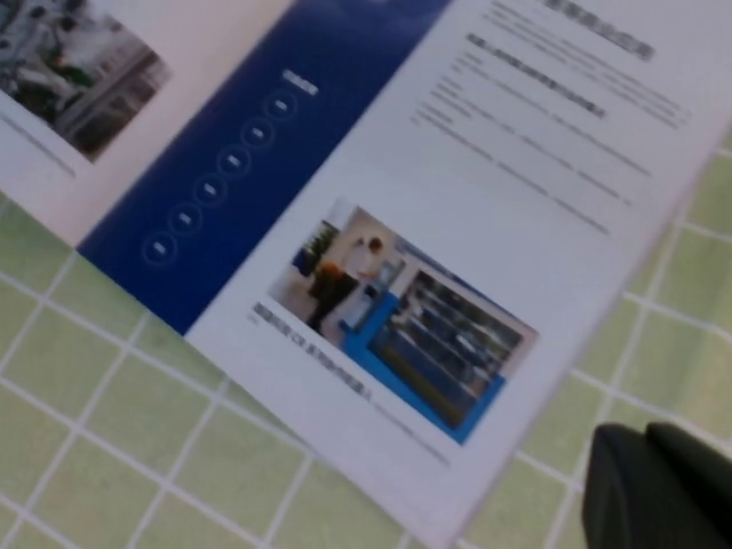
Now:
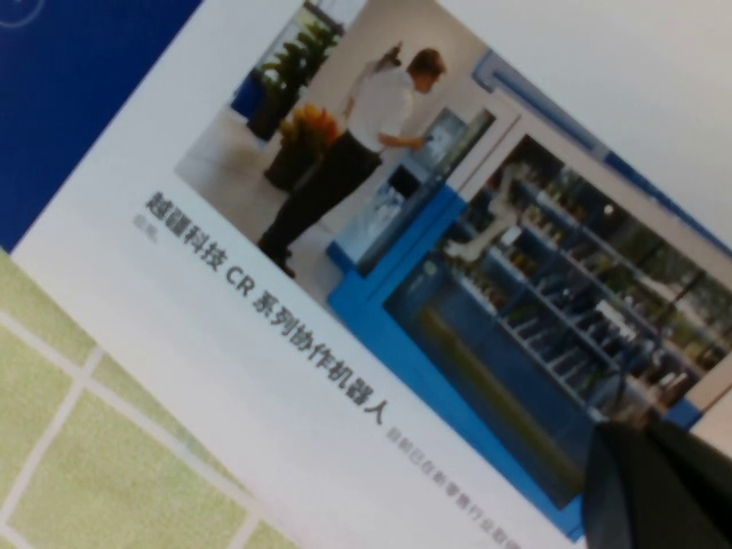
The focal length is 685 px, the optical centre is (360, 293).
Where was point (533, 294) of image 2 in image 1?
[431, 335]
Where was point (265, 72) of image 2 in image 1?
[306, 249]
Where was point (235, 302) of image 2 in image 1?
[296, 350]
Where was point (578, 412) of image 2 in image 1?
[455, 385]
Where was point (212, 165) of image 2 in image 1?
[281, 291]
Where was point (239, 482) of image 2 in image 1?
[301, 439]
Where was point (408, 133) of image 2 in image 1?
[370, 271]
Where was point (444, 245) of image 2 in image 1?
[390, 317]
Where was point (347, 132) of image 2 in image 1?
[344, 272]
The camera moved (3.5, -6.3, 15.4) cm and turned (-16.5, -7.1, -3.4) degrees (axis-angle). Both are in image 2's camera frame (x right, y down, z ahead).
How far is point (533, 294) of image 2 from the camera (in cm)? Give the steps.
In image 1: (431, 335)
Lens distortion: small
Corrected for the turn = (431, 335) rotated by (16.5, 7.1, 3.4) degrees = (525, 141)
Disparity in y = 141 − 294 = -153 px
Pixels from centre = 141 − 293 = -152 px
Depth = (focal length × move down − pixels from centre × move ahead) ÷ disparity = (685 × (-6.3) − (-152) × 15.4) ÷ (-153) = (-4315.5 − (-2340.8)) ÷ (-153) = -1974.7 ÷ (-153) = 12.9 cm
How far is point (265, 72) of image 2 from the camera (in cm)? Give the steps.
In image 1: (306, 249)
Lens distortion: small
Corrected for the turn = (306, 249) rotated by (16.5, 7.1, 3.4) degrees = (400, 41)
Disparity in x = 400 − 265 = 135 px
Pixels from centre = 400 − 360 = 40 px
Depth = (focal length × move right − pixels from centre × move ahead) ÷ disparity = (685 × 3.5 − 40 × 15.4) ÷ 135 = (2397.5 − 616) ÷ 135 = 1781.5 ÷ 135 = 13.2 cm
